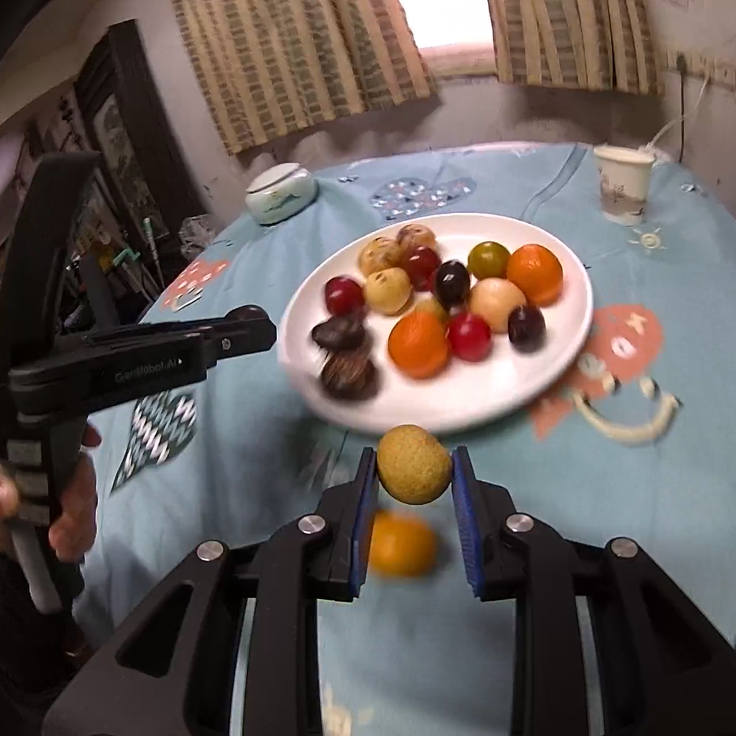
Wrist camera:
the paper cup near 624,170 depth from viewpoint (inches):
10.8
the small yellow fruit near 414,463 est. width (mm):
28
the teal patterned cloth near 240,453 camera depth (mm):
250
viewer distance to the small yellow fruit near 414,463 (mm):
108
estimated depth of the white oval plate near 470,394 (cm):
23.0
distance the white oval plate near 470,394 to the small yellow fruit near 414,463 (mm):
128
